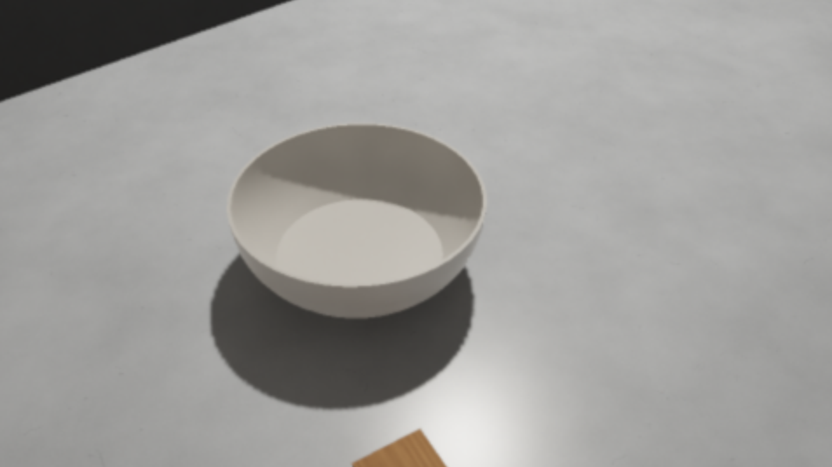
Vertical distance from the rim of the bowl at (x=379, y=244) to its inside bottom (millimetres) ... 37
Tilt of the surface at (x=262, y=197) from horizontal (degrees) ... 66
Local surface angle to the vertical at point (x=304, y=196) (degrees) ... 40
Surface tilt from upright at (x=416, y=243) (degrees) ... 90
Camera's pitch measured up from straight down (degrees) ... 48
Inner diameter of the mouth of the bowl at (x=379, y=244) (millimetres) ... 114
